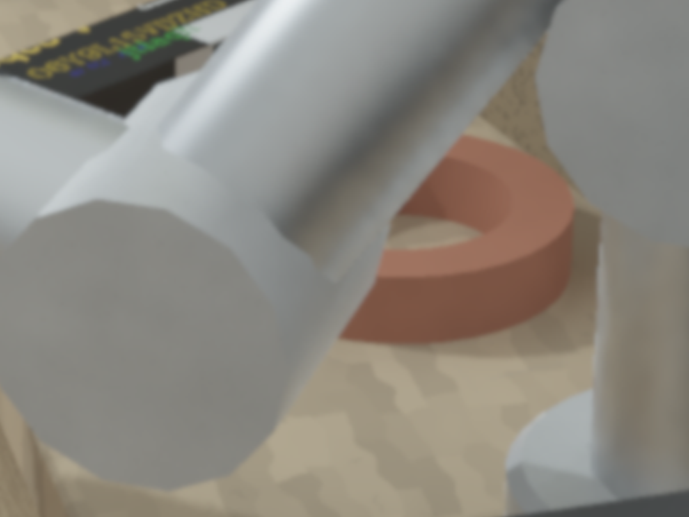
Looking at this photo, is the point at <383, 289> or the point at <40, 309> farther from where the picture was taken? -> the point at <383, 289>
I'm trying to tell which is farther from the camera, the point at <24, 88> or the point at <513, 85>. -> the point at <513, 85>
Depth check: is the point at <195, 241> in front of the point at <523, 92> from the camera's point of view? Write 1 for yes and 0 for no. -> 1
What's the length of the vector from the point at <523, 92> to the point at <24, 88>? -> 32.6 cm
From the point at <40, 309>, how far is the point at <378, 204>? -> 8.9 cm
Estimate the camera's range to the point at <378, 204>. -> 76.6 cm
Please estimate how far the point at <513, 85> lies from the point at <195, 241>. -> 37.8 cm
